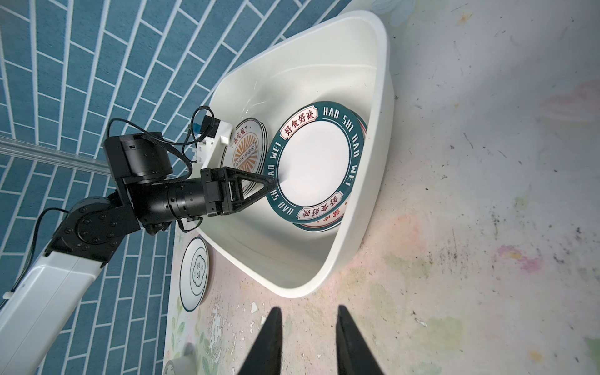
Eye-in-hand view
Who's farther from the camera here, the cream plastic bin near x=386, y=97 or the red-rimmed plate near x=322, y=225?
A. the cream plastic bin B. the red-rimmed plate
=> B
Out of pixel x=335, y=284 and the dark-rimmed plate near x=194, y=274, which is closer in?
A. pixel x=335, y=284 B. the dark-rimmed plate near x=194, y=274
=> A
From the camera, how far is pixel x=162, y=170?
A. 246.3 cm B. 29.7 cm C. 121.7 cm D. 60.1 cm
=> B
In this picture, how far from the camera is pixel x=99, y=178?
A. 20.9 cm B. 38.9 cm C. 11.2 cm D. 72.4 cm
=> D
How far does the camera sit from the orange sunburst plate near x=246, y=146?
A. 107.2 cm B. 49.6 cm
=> B
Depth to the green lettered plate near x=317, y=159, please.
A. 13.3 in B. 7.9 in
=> A
